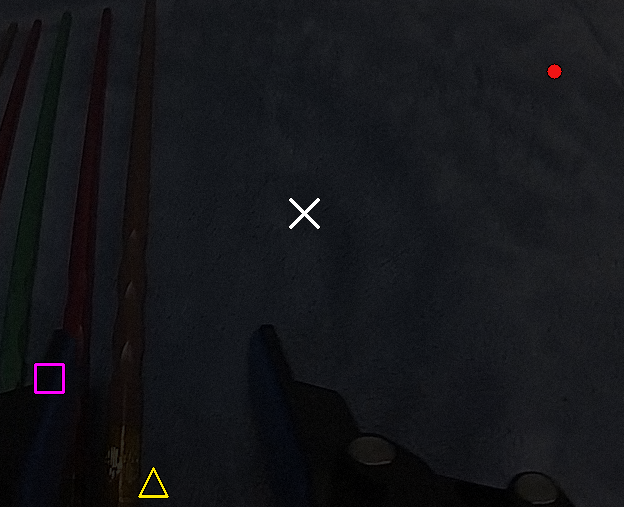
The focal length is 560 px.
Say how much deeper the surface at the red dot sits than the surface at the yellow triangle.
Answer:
3.7 in
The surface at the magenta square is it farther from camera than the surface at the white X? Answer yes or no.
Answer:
no
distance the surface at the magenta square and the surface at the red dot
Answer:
8.8 in
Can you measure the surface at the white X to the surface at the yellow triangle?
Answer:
3.5 in
